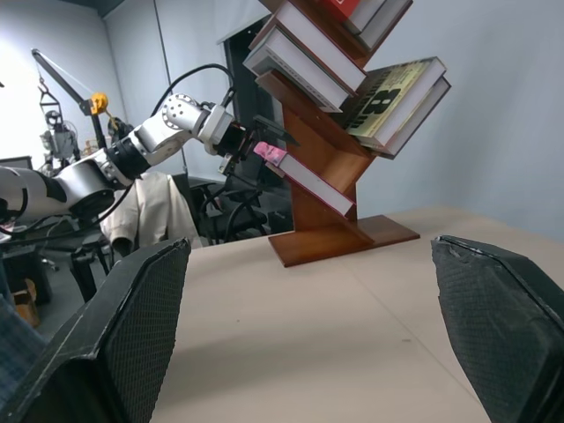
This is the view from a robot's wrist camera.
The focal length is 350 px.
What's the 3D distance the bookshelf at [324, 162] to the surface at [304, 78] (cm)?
28.7 centimetres
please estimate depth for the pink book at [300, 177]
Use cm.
57.5 centimetres
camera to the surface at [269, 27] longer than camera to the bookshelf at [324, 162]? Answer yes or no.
No
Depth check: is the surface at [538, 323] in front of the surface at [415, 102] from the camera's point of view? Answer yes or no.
Yes
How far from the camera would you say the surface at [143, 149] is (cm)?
54.2 centimetres
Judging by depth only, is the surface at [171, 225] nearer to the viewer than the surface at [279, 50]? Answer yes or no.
No
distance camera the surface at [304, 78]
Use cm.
54.4 centimetres
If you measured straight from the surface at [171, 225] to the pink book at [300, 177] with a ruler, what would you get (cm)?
119.8 centimetres
